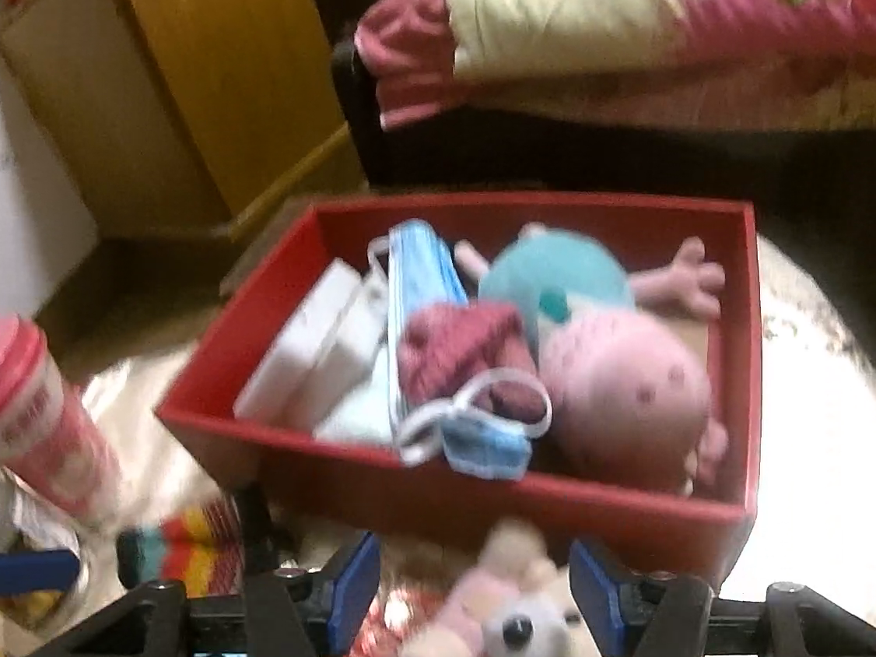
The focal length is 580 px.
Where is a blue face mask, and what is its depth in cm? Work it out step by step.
Pixel: (482, 445)
Opposite edges: (416, 409), (544, 432)
Size in the image = √((544 − 416)² + (432 − 409)²) = 130 px
Actual size ≈ 4.5 cm
Distance = focal length × actual size / size in the image = 580 × 4.5 / 130 = 20.1 cm
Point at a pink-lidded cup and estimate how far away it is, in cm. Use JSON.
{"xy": [2, 395], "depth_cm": 22.5}
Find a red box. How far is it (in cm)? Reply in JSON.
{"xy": [361, 487], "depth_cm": 24.7}
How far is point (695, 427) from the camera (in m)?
0.184
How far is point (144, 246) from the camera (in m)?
0.939
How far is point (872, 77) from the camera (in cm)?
28.9
